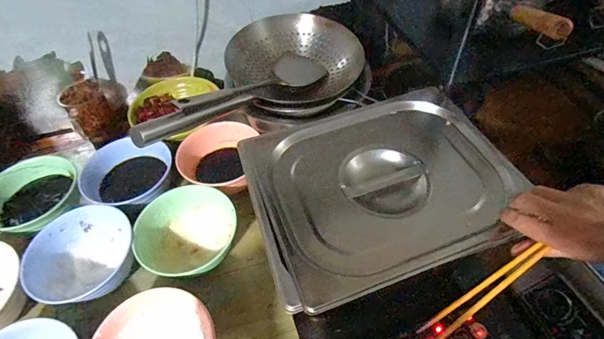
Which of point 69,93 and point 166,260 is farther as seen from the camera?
point 69,93

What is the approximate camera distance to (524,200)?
0.37 meters

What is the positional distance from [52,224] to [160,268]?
196mm

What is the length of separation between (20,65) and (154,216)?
407 millimetres

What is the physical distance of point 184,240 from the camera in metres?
0.62

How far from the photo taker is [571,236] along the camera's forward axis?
34.2cm

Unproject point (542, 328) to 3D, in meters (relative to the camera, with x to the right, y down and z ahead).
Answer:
(0.319, 0.211, 0.480)

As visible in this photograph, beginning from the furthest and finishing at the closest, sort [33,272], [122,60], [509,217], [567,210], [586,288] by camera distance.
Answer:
[122,60], [33,272], [586,288], [509,217], [567,210]

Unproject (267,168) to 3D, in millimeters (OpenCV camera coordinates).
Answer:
(-46, -2, 475)

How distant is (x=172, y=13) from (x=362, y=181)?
0.52m

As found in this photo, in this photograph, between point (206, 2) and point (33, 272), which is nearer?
point (33, 272)

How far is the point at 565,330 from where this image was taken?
1.523 ft

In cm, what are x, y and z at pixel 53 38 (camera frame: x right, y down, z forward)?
(-47.2, -25.0, 68.7)

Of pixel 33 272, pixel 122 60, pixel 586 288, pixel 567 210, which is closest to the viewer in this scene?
pixel 567 210

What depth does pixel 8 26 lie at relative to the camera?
64.8 cm

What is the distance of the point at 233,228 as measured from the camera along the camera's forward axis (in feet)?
1.92

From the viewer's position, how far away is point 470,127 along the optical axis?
50.6 centimetres

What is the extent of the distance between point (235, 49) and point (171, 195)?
30.0 cm

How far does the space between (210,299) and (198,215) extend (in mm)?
139

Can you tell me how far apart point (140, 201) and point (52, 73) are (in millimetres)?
361

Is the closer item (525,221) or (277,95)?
(525,221)

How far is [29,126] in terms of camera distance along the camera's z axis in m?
0.78

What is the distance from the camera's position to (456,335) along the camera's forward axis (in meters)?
0.48
